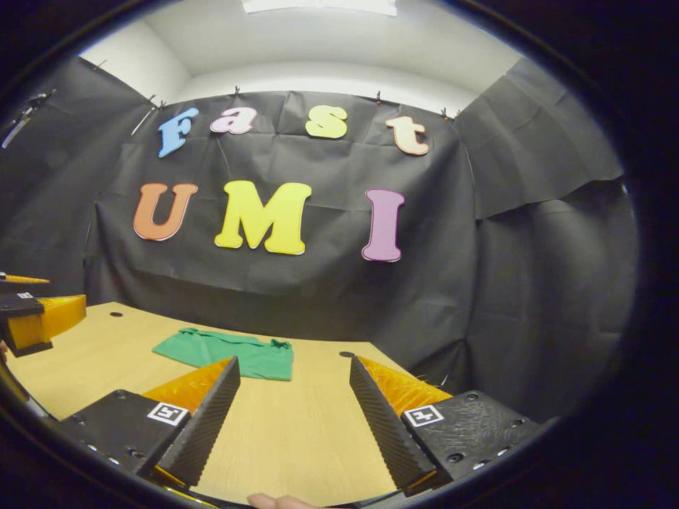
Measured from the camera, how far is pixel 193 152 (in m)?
0.801

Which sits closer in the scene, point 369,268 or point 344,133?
point 369,268

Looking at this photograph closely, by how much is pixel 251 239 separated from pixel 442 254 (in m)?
0.783

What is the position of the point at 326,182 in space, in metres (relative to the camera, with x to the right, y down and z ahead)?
(-0.045, -0.339, 0.890)

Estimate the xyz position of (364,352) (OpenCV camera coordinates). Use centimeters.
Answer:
(10.3, 39.4, 74.2)

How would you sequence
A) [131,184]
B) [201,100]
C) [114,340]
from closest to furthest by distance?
[114,340], [131,184], [201,100]

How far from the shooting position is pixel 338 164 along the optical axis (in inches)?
36.06

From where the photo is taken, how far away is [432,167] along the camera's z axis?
0.938 metres

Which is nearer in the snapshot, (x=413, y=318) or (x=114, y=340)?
(x=114, y=340)

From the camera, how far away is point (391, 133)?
0.980m

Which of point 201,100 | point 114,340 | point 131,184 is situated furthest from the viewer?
point 201,100

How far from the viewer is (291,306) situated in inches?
31.86

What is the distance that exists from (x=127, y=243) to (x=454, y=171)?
1592mm

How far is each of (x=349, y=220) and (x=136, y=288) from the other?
3.164 ft

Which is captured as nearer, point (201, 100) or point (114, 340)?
point (114, 340)

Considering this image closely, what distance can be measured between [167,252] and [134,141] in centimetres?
83.4

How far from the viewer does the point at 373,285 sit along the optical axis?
85.2 centimetres

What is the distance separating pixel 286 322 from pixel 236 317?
0.194 meters

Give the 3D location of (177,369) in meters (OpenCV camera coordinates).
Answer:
(-0.366, 0.310, 0.361)

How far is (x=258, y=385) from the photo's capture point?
41.4cm

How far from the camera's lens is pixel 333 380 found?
1.650 feet

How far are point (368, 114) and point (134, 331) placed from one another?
1.489 metres

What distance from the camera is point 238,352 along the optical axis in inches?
21.79
